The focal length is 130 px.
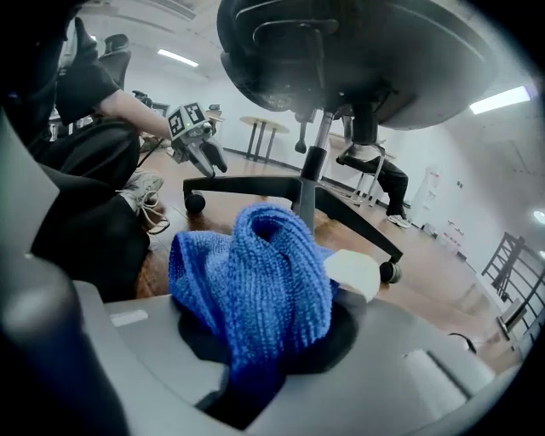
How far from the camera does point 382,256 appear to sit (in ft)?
1.262

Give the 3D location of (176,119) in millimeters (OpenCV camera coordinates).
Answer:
(-213, -216, 216)

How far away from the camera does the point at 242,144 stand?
2.839 m

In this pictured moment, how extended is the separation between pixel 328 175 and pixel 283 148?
1.107 m

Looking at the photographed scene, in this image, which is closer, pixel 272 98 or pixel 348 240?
pixel 272 98

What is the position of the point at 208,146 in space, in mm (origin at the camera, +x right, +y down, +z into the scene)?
(-169, -185, 312)

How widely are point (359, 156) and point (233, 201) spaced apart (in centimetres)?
133.1

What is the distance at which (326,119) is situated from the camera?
0.268 m

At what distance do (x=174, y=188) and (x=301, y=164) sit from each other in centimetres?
259.6

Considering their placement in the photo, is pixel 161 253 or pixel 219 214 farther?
pixel 219 214

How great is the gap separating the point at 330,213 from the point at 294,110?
0.983ft

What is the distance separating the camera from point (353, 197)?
5.142ft

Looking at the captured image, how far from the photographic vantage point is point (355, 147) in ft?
3.576

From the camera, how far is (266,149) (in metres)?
2.674

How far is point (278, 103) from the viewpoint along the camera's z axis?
315 mm

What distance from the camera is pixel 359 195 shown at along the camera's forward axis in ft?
7.218

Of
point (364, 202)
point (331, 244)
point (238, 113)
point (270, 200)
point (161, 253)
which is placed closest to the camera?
point (161, 253)
